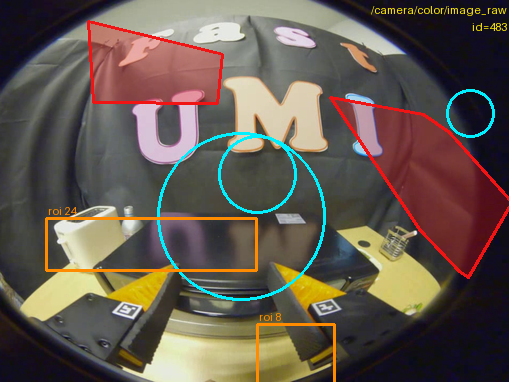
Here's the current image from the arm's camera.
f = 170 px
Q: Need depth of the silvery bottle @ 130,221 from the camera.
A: 33.4 cm
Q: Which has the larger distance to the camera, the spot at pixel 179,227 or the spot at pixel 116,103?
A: the spot at pixel 116,103
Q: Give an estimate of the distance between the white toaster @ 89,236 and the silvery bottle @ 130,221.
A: 14.0 cm
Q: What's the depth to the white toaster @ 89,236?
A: 27.8 cm
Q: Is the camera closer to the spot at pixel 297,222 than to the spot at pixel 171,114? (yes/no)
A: yes
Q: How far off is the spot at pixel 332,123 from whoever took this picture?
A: 56.1 cm
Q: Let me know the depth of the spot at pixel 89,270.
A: 24.9 cm
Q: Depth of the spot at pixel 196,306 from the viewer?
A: 11.6 cm
